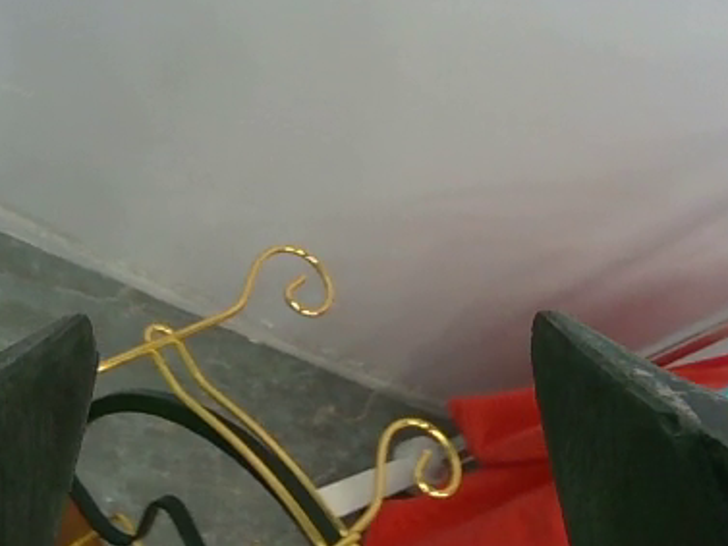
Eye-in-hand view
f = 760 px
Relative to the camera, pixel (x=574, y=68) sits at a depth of 51.8 centimetres.
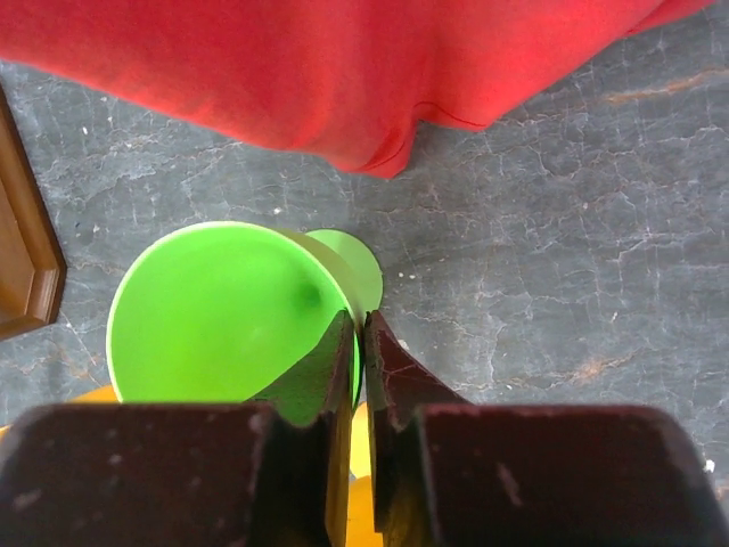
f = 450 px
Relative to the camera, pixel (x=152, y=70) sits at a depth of 8.2 centimetres.
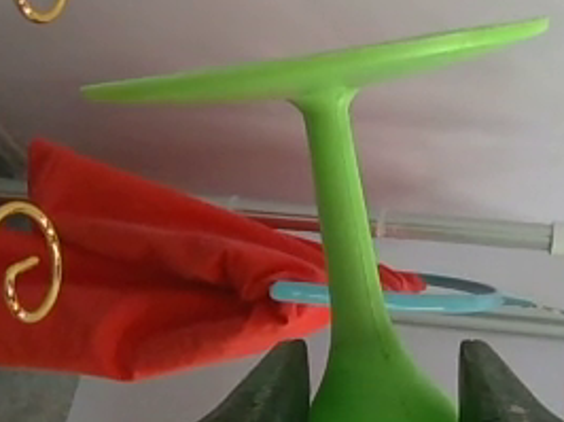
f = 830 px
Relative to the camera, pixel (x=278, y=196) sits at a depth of 79.7 centimetres.
